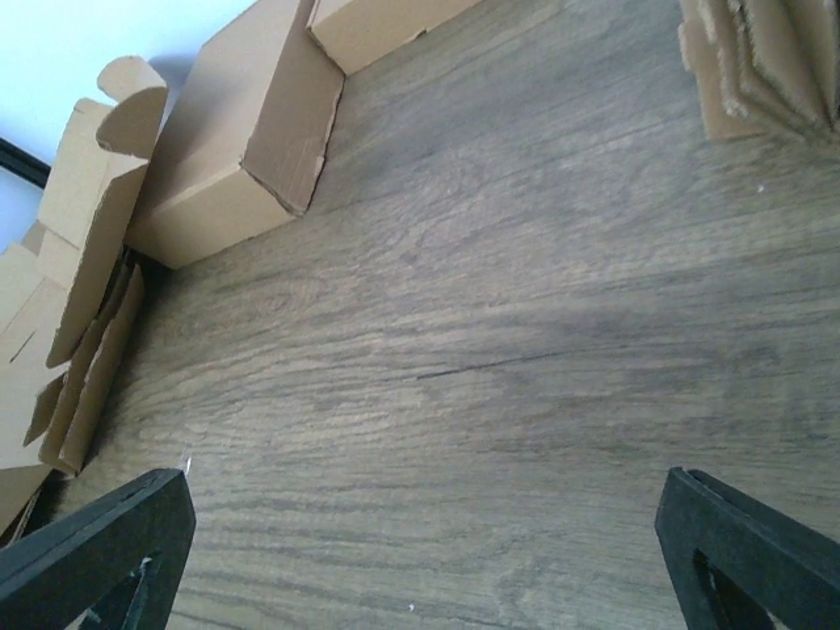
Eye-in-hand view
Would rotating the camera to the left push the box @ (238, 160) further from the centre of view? no
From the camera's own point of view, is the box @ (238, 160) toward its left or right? left
